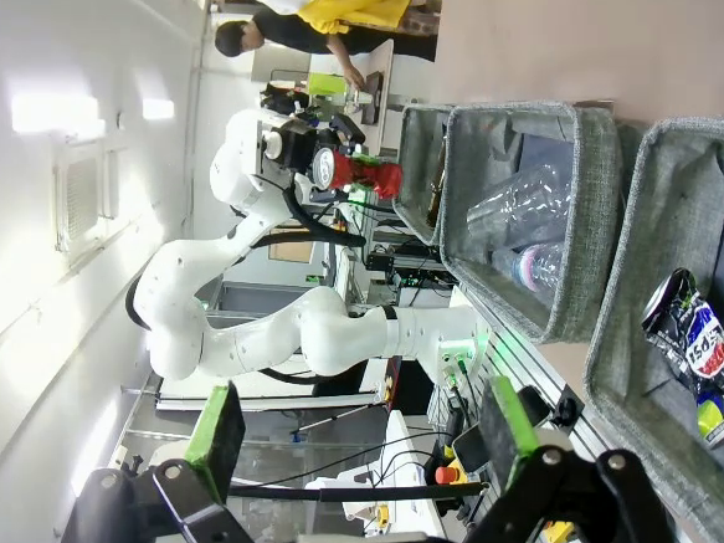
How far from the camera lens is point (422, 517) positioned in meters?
0.948

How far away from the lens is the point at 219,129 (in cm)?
545.0

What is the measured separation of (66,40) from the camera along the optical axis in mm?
2103

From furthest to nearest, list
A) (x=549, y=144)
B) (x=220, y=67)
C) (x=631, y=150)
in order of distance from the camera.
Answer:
1. (x=220, y=67)
2. (x=549, y=144)
3. (x=631, y=150)

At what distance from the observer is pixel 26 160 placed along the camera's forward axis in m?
1.920

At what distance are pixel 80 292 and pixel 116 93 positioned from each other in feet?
5.208

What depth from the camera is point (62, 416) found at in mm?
2360

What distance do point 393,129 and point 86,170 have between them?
211.1cm

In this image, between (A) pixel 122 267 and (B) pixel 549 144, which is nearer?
(B) pixel 549 144

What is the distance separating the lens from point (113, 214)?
309.5cm

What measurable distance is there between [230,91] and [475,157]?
559.2 centimetres

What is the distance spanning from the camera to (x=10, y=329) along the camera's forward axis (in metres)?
1.831

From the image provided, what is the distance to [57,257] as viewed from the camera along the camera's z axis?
2361 mm

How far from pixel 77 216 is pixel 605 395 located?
3.151 meters

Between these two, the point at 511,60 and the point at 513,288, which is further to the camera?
the point at 511,60

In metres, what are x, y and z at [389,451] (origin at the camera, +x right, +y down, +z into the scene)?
(0.079, 0.505, 1.191)

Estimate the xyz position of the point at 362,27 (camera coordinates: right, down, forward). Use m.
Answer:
(0.007, -1.322, 2.197)

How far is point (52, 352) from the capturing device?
226.8cm

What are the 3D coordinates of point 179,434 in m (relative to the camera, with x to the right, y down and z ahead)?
(-1.458, 1.307, 3.236)

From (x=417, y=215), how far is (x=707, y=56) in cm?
65.6

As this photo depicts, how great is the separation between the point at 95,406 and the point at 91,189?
160.8cm

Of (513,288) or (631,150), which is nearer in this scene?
(631,150)

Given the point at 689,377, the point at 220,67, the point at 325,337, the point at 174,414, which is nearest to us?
the point at 689,377
